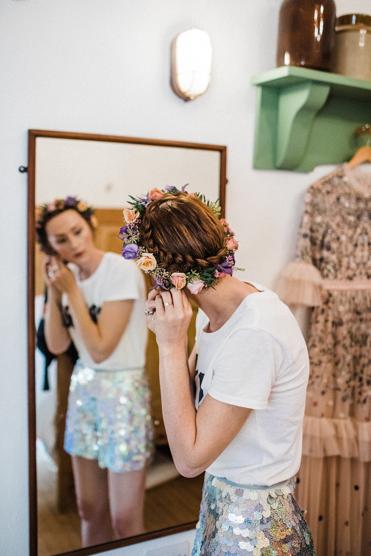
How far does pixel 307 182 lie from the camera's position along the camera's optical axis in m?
1.68

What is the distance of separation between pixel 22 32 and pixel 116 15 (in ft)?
0.89

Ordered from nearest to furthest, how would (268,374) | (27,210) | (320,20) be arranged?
(268,374) → (27,210) → (320,20)

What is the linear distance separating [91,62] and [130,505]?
4.25ft

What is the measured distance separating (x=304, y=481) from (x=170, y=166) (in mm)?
1238

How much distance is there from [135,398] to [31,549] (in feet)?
1.62

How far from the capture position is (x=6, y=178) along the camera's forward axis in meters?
1.20

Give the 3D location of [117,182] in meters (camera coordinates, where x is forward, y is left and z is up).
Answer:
(1.28, 0.19, 0.27)

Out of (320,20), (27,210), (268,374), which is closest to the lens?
(268,374)

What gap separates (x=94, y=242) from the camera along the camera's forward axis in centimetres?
128

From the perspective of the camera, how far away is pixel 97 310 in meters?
1.30

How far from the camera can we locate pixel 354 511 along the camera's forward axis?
1.73 meters

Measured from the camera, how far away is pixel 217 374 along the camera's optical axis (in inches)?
36.4

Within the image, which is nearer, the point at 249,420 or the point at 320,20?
the point at 249,420

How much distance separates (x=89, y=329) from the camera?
1.29 m

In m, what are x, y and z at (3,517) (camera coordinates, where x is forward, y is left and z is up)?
(1.26, 0.51, -0.67)

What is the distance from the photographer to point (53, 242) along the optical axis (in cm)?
123

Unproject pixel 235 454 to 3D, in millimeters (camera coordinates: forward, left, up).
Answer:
(1016, -112, -395)

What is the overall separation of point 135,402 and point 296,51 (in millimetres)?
1198

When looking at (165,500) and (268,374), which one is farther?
(165,500)

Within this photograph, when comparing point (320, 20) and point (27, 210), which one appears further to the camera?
point (320, 20)

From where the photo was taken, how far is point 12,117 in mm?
1184

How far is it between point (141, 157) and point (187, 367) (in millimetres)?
647
